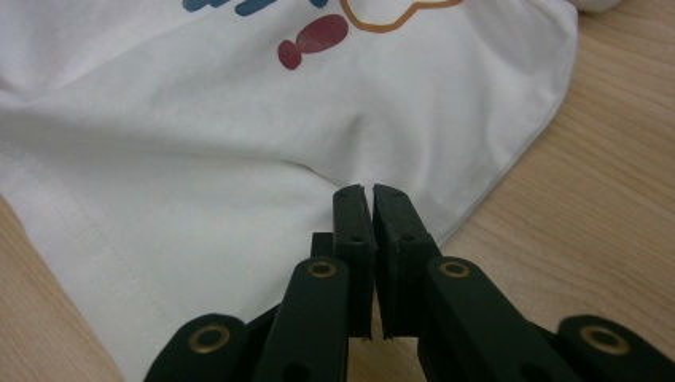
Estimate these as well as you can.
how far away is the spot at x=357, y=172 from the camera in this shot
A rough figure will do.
~11cm
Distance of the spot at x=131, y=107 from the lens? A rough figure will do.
~11cm
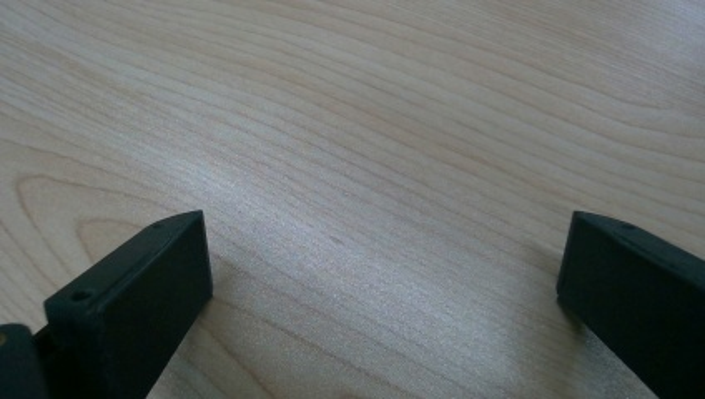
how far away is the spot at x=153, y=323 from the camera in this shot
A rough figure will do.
~6cm
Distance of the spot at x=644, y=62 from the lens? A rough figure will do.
~13cm
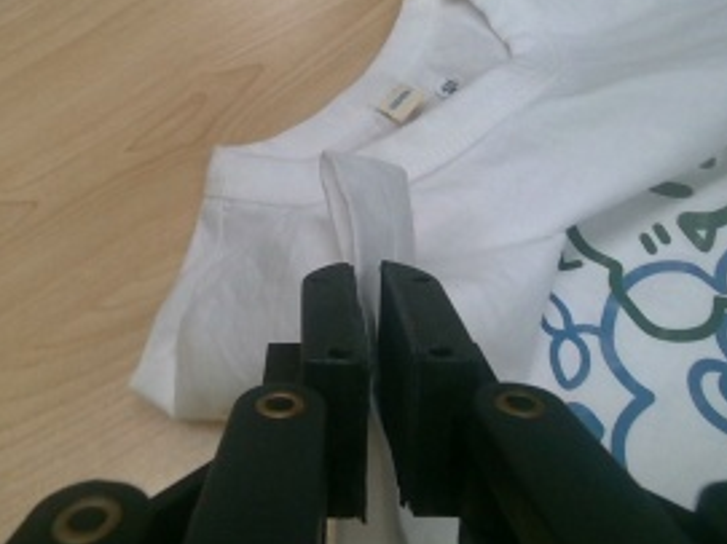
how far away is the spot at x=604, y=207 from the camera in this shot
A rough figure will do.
~18cm
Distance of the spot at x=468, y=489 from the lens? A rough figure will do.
~8cm
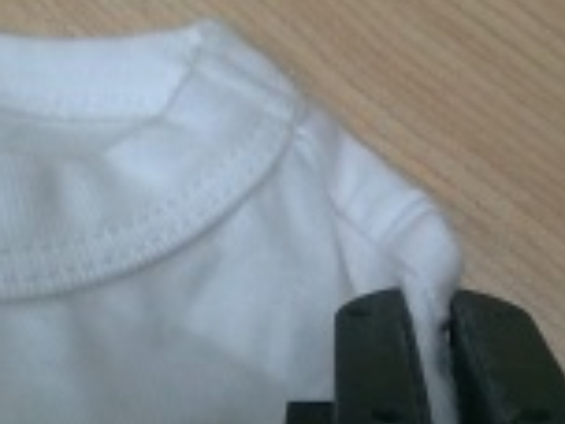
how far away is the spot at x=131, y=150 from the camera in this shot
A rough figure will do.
~12cm
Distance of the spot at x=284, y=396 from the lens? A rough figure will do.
~10cm
